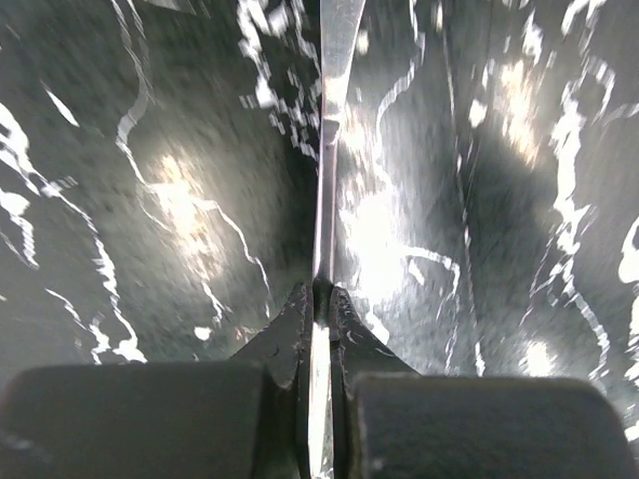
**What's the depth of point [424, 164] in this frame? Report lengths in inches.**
I'd say 6.2 inches.

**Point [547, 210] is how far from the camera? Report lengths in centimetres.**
About 16.6 centimetres.

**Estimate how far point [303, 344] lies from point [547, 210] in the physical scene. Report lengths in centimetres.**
They're about 12.3 centimetres apart.

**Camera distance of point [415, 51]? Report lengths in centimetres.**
Estimated at 14.4 centimetres.

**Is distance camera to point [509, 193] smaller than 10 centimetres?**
no

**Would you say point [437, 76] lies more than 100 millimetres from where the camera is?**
yes

